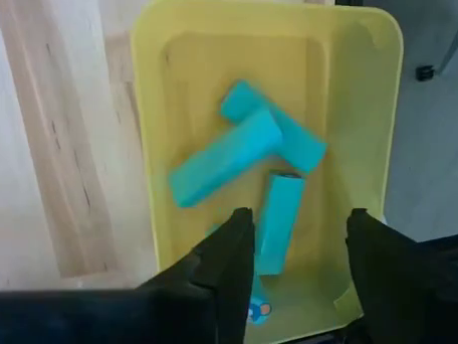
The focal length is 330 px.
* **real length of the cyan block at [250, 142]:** 77 millimetres
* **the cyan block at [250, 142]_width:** 24 millimetres
